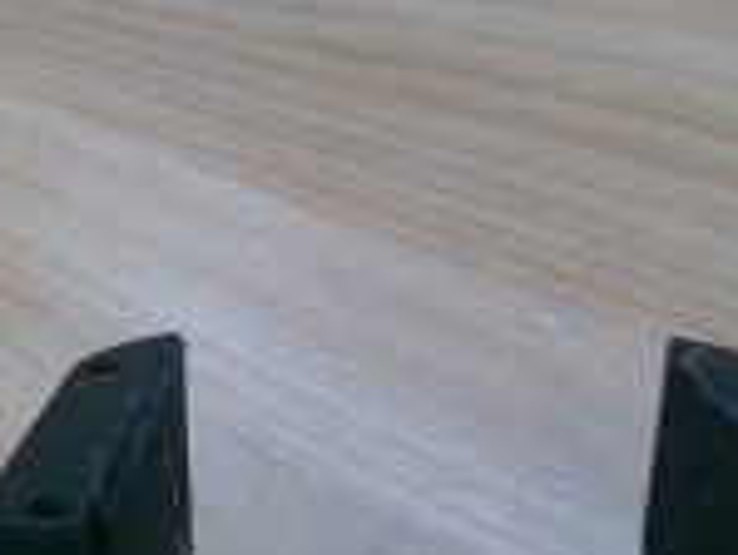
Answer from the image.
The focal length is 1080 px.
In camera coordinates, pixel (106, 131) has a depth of 169 mm.
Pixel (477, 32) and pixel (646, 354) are 68 mm apart.
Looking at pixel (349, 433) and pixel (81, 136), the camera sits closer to pixel (349, 433).
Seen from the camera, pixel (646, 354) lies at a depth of 139 mm.
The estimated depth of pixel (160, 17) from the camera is 186 mm.
